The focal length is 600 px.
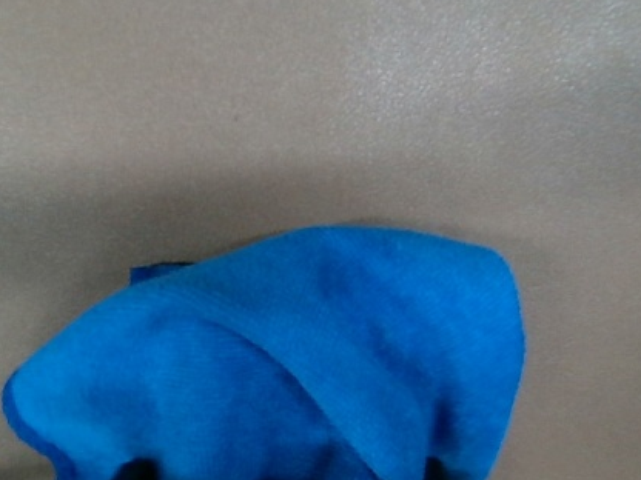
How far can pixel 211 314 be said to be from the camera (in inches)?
4.93

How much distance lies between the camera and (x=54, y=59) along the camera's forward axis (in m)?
0.134

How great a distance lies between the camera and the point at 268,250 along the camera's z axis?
0.434ft

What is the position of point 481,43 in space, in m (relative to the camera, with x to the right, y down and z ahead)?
(0.036, -0.044, 0.136)

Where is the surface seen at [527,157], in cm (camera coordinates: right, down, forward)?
(4.9, -1.9, 14.1)

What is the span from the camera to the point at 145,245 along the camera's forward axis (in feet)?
0.465

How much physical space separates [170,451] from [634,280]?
0.389 ft

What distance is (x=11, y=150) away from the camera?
0.451 feet

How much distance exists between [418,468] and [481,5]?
10.4 centimetres

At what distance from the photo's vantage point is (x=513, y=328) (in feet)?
0.432

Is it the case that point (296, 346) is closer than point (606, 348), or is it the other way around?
point (296, 346)

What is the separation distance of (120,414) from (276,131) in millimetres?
74

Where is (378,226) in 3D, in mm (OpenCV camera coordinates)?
(14, -3, 143)

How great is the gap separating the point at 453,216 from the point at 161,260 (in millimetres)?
71

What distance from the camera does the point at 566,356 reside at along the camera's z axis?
149 millimetres

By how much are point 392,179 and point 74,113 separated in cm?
7.4

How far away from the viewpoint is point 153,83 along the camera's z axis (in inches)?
5.35

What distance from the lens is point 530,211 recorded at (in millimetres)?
143

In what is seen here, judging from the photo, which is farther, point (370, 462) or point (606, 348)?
point (606, 348)

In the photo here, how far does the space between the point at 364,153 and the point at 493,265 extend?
0.039 meters
